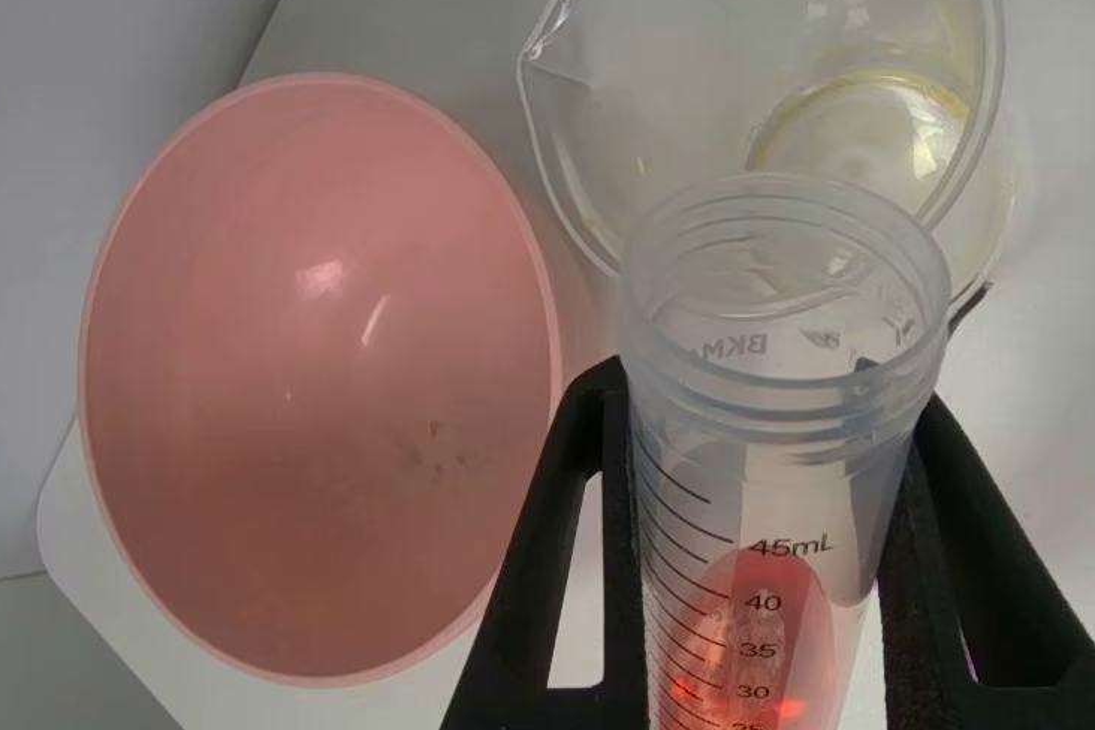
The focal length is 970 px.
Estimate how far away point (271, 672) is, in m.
0.239
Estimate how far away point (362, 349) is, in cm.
30.5
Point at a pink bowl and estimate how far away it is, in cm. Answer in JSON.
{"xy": [322, 370], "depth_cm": 30.3}
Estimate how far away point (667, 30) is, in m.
0.188
